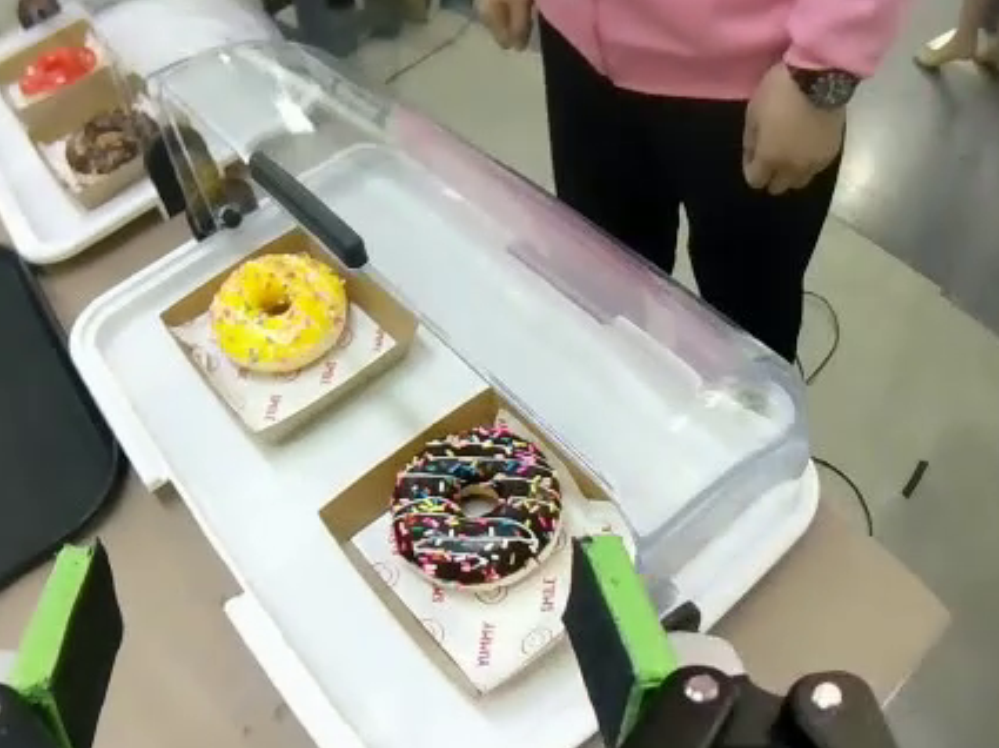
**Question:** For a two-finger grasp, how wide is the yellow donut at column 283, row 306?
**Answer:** 9.4 cm

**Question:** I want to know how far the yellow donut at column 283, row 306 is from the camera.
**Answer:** 59.7 cm

